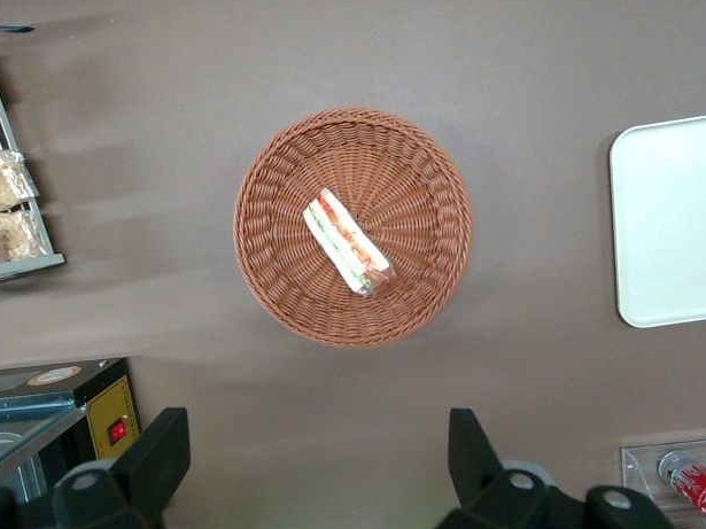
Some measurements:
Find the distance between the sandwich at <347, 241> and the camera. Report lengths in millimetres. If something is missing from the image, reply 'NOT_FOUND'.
Around 515 mm.

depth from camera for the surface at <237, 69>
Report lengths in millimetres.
That's 577 mm.

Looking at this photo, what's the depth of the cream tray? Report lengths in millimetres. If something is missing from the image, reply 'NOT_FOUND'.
Depth: 582 mm.

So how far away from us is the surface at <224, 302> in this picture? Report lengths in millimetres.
623 mm from the camera.

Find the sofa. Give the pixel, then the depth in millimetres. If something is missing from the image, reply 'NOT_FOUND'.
NOT_FOUND

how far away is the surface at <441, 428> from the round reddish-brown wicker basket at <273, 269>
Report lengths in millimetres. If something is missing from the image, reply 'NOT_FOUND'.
Roughly 332 mm.

